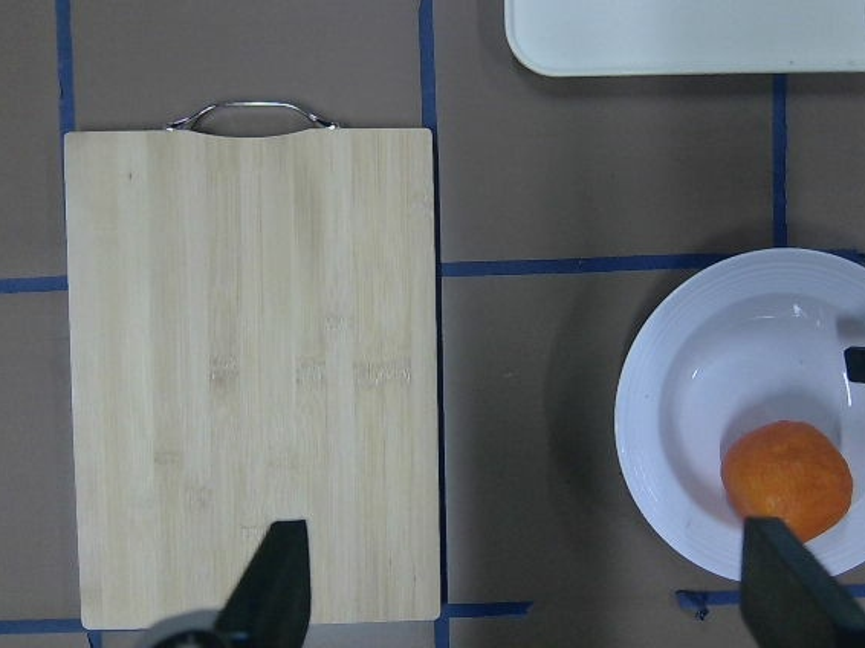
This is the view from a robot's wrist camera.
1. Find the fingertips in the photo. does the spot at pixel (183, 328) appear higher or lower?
In the photo, the spot at pixel (183, 328) appears higher than the fingertips.
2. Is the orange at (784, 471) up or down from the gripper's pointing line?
Move down.
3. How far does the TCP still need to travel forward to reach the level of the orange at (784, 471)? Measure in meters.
I'd say 0.263 m.
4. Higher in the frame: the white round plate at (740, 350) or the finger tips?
The white round plate at (740, 350) is higher in the frame.
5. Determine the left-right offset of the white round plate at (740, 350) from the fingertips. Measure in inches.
About 7.0 in right, I think.
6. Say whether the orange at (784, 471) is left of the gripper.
nope
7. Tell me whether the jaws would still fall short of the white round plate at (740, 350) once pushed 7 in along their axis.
yep
